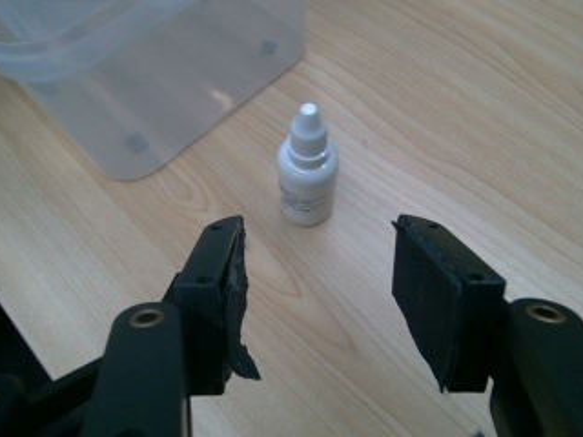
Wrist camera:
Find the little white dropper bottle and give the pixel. (308, 168)
